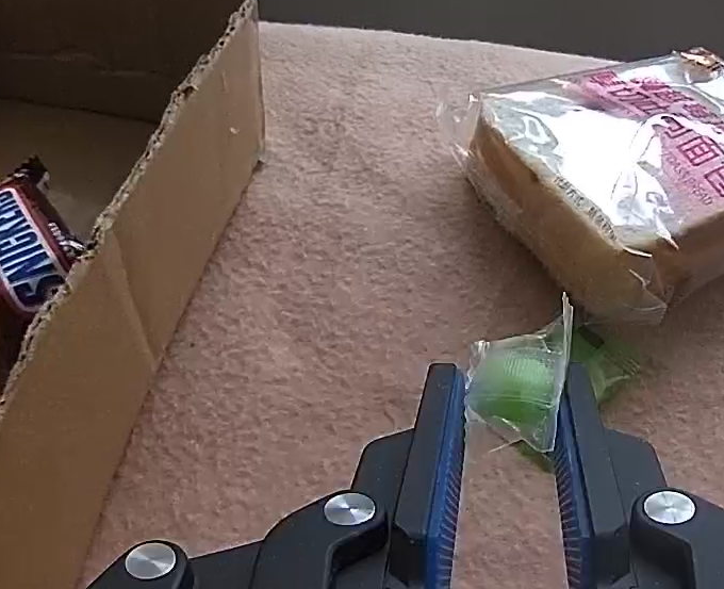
<question>Looking at this photo, what's the depth of point column 528, row 88? Tell me briefly.</question>
<answer>21.0 centimeters from the camera.</answer>
<question>How far into the scene is point column 356, row 87, counting from the camera? Tell me briefly.</question>
<answer>25.3 centimeters, roughly.</answer>
<question>Say the depth of point column 538, row 391. Tell me briefly.</question>
<answer>It's 11.1 centimeters away.</answer>
<question>Distance, point column 528, row 88 to point column 199, row 586? Tell me briefly.</question>
<answer>I'd say 18.7 centimeters.</answer>
<question>What's the depth of point column 309, row 150 in this frame? Tell me briefly.</question>
<answer>About 23.3 centimeters from the camera.</answer>
<question>checking depth order, point column 199, row 586 or point column 208, row 465 nearer the camera? Tell me briefly.</question>
<answer>Point column 199, row 586 is the nearer one.</answer>
